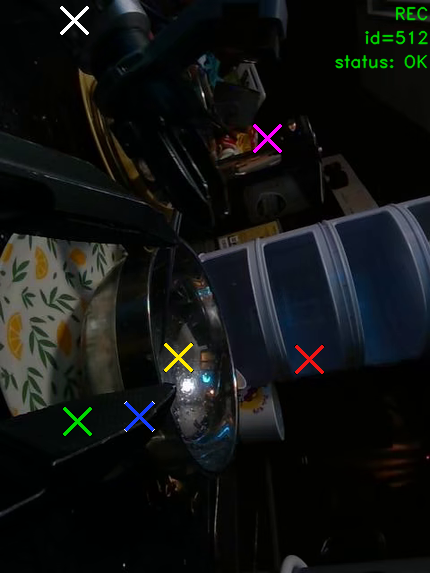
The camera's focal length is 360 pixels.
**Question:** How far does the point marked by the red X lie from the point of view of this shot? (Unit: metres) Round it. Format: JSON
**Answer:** {"value_m": 0.55}

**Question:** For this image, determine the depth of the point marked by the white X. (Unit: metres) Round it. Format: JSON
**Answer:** {"value_m": 0.23}

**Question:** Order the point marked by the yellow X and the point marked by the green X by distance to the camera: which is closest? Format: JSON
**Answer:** {"value": "point marked by the green X"}

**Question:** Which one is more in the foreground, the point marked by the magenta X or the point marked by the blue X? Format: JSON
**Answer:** {"value": "point marked by the blue X"}

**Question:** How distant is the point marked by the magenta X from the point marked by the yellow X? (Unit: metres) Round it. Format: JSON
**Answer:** {"value_m": 0.59}

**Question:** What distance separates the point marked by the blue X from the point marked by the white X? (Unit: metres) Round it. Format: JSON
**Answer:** {"value_m": 0.26}

